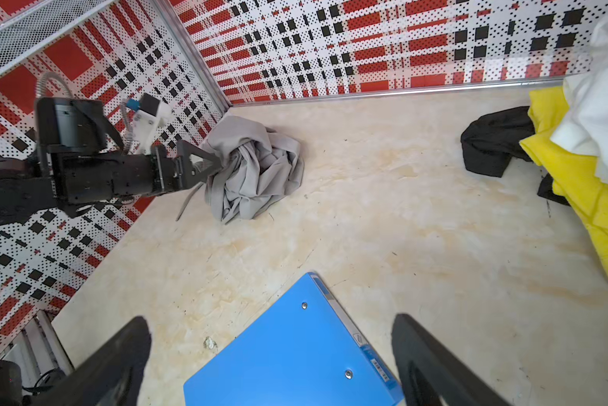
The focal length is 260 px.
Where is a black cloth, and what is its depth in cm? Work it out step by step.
Pixel: (490, 138)
Edge pixels: (491, 113), (505, 169)
Apparent size = sqrt((505 - 491)^2 + (169 - 113)^2) = 58 px
Actual size ≈ 7.9 cm
Distance from the camera = focal length * actual size / apparent size = 260 * 7.9 / 58 = 35.4 cm
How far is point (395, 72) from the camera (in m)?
0.592
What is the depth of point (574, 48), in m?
0.418
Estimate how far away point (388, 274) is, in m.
0.339
